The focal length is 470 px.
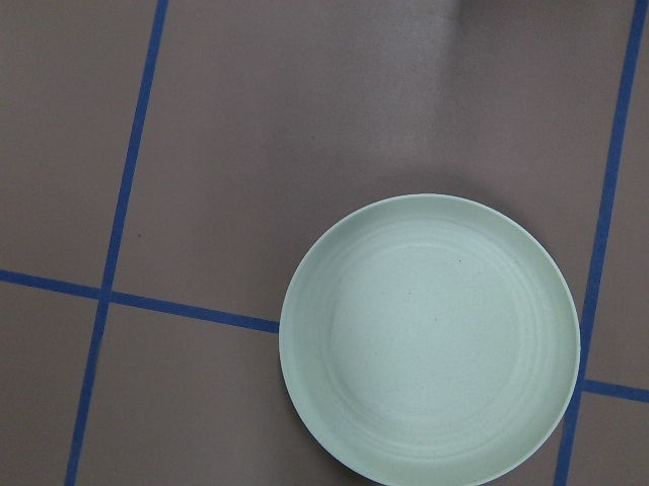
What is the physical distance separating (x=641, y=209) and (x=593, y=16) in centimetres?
16.7

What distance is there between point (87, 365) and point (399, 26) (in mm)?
404

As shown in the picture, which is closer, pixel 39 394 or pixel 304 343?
pixel 304 343

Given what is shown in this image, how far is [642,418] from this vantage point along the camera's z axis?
14.83 inches

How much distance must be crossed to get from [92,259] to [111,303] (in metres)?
0.043

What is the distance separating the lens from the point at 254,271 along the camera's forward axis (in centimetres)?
40.6

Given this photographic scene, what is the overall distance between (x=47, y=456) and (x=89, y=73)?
347mm

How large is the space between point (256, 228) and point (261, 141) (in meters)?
0.077

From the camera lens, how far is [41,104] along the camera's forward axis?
42.8 cm

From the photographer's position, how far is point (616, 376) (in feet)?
1.245

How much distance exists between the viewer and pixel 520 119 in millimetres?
393

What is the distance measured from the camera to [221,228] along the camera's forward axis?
410 mm

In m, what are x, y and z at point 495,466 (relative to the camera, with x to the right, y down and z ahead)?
(0.133, 0.175, 0.363)

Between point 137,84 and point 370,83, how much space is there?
0.686ft

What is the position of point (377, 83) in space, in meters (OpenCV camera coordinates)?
(0.046, -0.136, 0.404)

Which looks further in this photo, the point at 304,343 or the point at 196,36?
the point at 196,36

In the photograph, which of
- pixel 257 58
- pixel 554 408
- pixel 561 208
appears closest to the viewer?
pixel 554 408

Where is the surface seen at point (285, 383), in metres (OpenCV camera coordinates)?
(-0.031, 0.114, 0.375)

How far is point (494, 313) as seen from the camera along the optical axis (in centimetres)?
38.3

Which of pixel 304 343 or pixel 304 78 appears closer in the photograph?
pixel 304 343

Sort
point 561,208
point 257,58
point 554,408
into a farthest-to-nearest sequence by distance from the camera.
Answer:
point 257,58, point 561,208, point 554,408

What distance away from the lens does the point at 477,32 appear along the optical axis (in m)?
0.399

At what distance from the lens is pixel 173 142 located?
1.366 ft
